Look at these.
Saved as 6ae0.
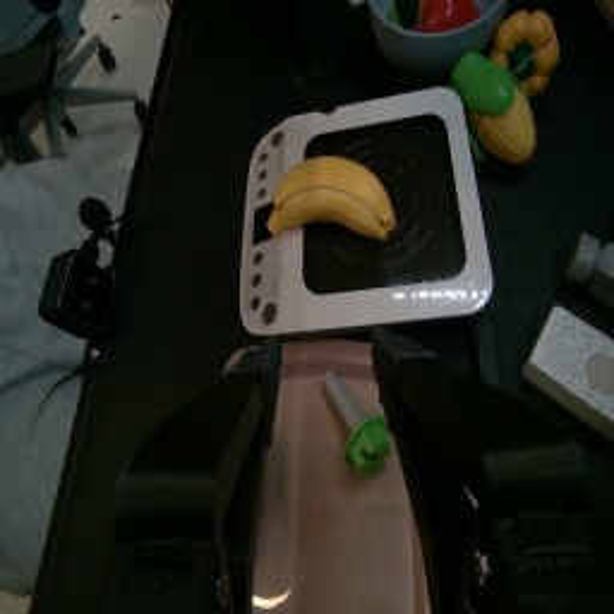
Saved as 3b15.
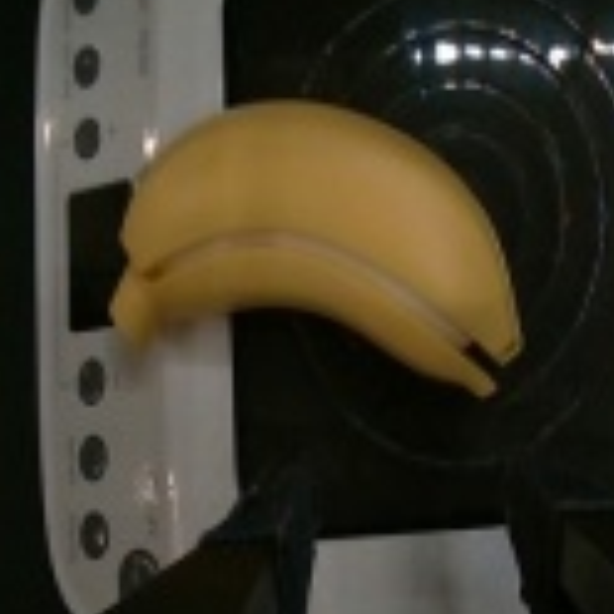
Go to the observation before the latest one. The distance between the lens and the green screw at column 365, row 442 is 23.4cm.
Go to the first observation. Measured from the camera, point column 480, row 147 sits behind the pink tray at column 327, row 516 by 7.7cm.
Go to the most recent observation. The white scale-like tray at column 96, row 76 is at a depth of 22.4cm.
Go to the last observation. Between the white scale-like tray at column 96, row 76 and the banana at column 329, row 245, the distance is 8.8cm.
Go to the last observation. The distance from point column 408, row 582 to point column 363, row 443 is 2.9cm.
